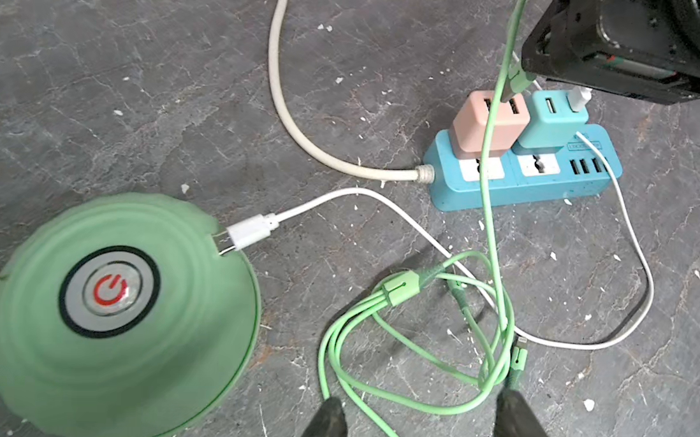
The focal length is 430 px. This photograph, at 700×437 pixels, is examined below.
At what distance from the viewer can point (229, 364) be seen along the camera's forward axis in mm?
186

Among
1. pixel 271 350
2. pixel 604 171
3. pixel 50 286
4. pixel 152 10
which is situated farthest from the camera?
pixel 152 10

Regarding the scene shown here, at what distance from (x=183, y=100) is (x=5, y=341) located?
0.667ft

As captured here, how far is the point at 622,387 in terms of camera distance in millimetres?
284

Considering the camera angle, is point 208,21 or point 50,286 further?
point 208,21

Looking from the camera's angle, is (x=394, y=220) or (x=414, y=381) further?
(x=394, y=220)

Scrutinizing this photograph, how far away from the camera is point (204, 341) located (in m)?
0.168

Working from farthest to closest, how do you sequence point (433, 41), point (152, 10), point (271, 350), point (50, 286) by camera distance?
point (433, 41) > point (152, 10) > point (271, 350) > point (50, 286)

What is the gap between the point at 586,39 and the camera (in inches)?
4.76

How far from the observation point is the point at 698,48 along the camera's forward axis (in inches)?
4.79

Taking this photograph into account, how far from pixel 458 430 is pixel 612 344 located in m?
0.132

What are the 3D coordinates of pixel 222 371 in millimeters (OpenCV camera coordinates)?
(-48, 55, 183)

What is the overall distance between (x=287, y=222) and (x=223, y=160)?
6.1 centimetres

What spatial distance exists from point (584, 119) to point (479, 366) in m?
0.174

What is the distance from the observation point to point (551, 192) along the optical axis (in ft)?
1.050

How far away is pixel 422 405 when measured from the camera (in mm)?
266

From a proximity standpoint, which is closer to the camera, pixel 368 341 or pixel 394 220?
pixel 368 341

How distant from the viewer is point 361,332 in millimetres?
280

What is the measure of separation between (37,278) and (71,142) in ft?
0.561

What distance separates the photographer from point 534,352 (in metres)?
0.287

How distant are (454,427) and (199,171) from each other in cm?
22.6

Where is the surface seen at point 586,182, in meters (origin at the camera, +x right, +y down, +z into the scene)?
(0.189, -0.027, 0.315)

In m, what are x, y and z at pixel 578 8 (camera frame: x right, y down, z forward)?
(0.073, -0.063, 0.122)
